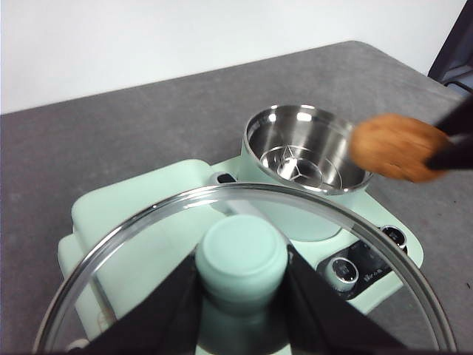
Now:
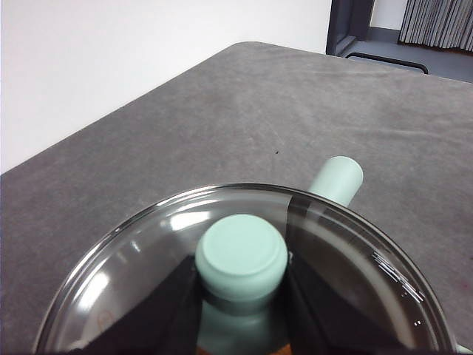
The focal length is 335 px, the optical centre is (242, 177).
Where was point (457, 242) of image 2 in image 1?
[436, 204]
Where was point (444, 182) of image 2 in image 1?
[451, 176]
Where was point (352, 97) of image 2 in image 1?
[420, 107]
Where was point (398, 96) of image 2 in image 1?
hidden
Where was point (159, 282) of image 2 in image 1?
moved
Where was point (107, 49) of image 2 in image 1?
[266, 19]
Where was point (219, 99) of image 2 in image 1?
[324, 76]
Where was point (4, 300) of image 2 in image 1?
[183, 135]
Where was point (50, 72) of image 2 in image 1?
[230, 24]
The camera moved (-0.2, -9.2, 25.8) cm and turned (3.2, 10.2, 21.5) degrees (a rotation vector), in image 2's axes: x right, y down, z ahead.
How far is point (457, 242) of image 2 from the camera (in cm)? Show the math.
In image 1: (436, 204)
Lens distortion: small
With the camera's turn undone = (436, 204) rotated by (-3.2, -10.2, -21.5) degrees = (364, 163)
Shift in x = 364 - 457 = -93 px
Pixels from centre = 364 - 242 = 122 px
Depth = (focal length × move right - pixels from centre × move ahead) / shift = (335 × (-0.2) - 122 × 25.8) / (-93) = (-67 - 3147.6) / (-93) = -3214.6 / (-93) = 34.6 cm
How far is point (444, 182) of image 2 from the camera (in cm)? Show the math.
In image 1: (451, 176)
Lens distortion: small
With the camera's turn undone = (451, 176) rotated by (-3.2, -10.2, -21.5) degrees = (366, 134)
Shift in x = 366 - 444 = -78 px
Pixels from centre = 366 - 242 = 124 px
Depth = (focal length × move right - pixels from centre × move ahead) / shift = (335 × (-0.2) - 124 × 25.8) / (-78) = (-67 - 3199.2) / (-78) = -3266.2 / (-78) = 41.9 cm
